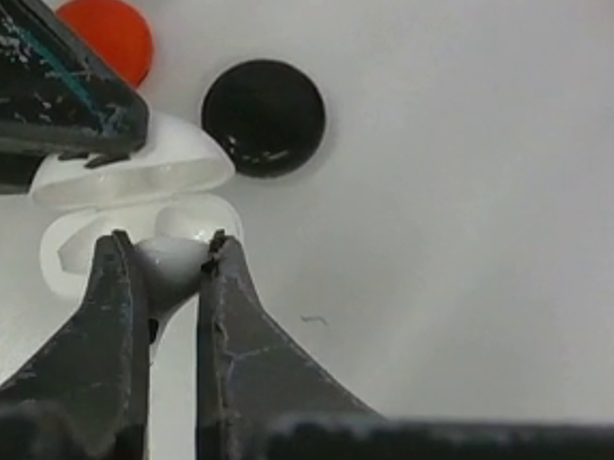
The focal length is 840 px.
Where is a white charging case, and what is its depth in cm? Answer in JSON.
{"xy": [150, 195], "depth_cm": 18.8}
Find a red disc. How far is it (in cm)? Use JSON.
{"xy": [116, 31], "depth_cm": 34.1}
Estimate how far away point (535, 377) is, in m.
0.30
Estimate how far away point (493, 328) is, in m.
0.30
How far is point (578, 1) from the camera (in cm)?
35.3
